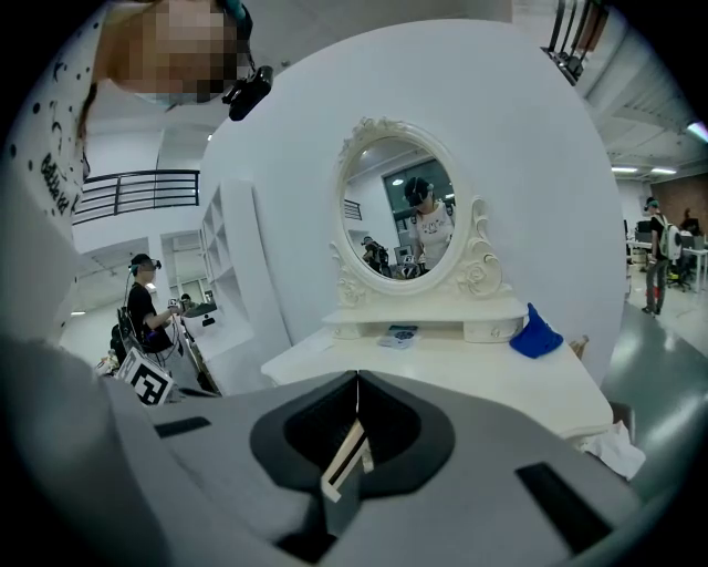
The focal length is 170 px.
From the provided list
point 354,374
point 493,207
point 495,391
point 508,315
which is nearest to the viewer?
point 354,374

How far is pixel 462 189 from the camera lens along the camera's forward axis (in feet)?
1.43

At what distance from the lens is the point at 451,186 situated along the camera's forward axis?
18.22 inches

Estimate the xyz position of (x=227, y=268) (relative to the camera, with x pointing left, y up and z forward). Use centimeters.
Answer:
(96.3, 13.9, 106.5)

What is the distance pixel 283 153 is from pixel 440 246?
1059mm

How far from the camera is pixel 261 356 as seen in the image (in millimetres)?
1054

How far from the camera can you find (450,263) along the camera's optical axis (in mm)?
511

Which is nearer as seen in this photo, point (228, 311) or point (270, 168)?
point (270, 168)

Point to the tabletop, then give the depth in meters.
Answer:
(465, 372), 0.337 meters

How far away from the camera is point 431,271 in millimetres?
564

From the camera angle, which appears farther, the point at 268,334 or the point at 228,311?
the point at 228,311

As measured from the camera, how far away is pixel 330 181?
0.67 metres

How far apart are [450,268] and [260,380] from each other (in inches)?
52.61

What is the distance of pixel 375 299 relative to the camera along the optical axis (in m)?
0.70

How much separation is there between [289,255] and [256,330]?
577 millimetres

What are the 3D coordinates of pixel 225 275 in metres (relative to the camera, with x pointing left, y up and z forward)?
(1.140, 0.105, 1.234)

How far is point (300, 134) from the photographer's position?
0.73 metres

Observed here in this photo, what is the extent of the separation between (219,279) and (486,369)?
1.99 meters
